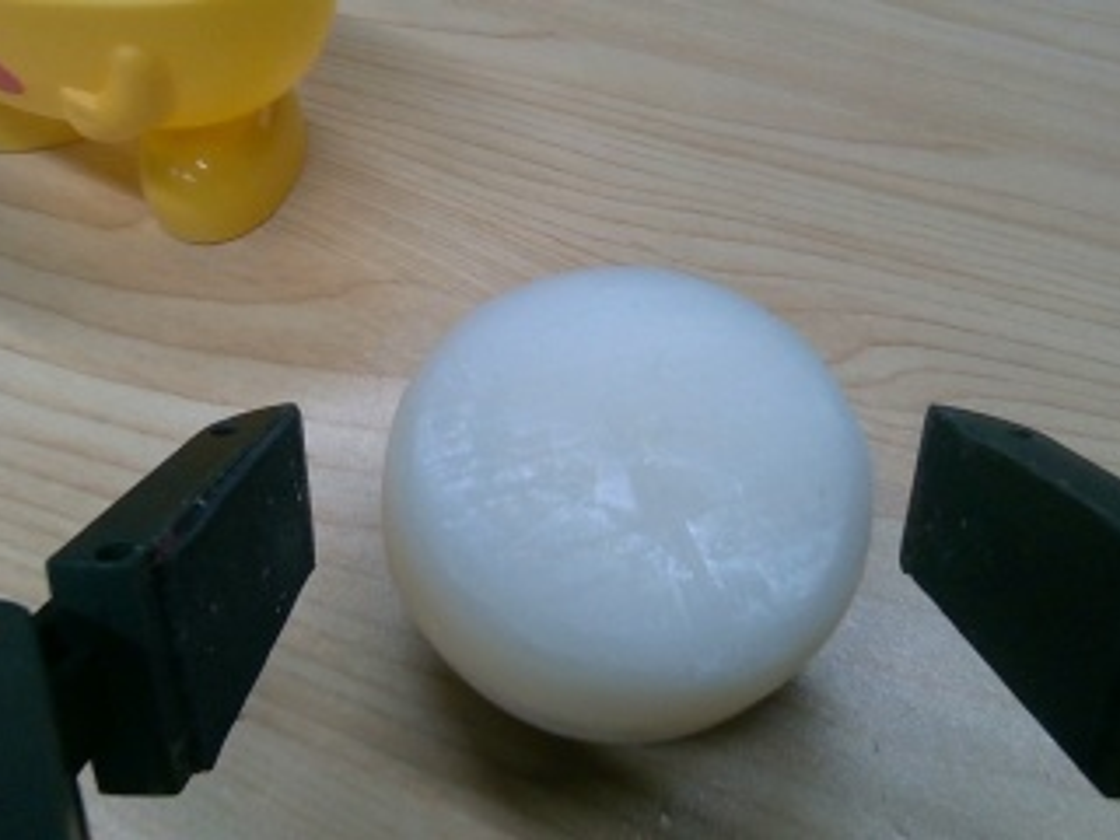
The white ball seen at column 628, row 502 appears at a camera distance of 9.4 cm.
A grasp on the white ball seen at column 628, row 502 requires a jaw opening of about 6.2 cm.
